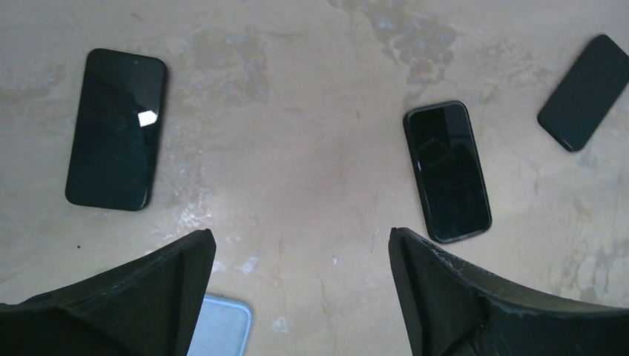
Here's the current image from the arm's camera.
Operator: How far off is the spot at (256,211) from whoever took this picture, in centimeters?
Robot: The camera is 32.0 centimeters from the spot at (256,211).
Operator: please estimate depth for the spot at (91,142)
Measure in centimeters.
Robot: Approximately 28.8 centimeters.
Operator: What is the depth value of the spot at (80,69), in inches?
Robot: 11.7 inches, roughly.
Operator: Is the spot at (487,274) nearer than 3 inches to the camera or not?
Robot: no
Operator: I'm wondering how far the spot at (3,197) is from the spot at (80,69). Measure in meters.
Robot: It's about 0.134 meters.
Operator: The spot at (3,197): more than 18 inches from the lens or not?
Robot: no
